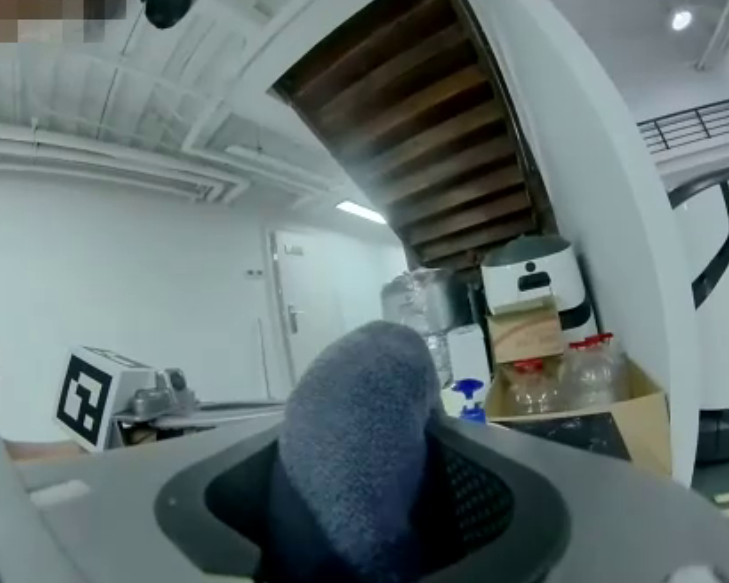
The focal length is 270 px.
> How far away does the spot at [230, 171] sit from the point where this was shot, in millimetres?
Somewhere near 2105 mm.
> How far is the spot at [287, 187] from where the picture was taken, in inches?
Roughly 107.6 in from the viewpoint.
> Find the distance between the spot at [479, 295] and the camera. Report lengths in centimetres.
Depth: 225.1 cm.
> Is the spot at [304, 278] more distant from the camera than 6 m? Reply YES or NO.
NO
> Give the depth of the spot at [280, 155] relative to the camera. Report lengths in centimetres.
Its depth is about 225.7 cm.
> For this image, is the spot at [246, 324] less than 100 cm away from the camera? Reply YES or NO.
NO
